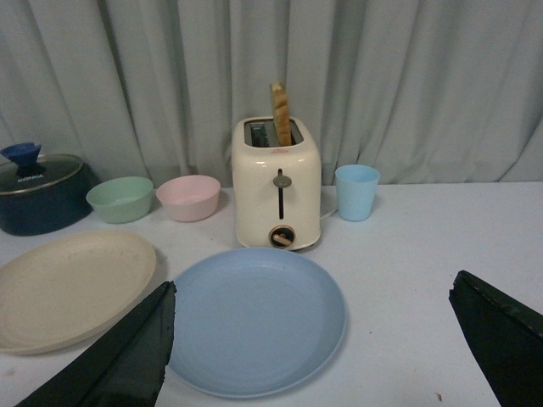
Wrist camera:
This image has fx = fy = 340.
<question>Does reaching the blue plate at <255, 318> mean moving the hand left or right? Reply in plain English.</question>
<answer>To bring the tool in line with the blue plate at <255, 318>, nudge it left.</answer>
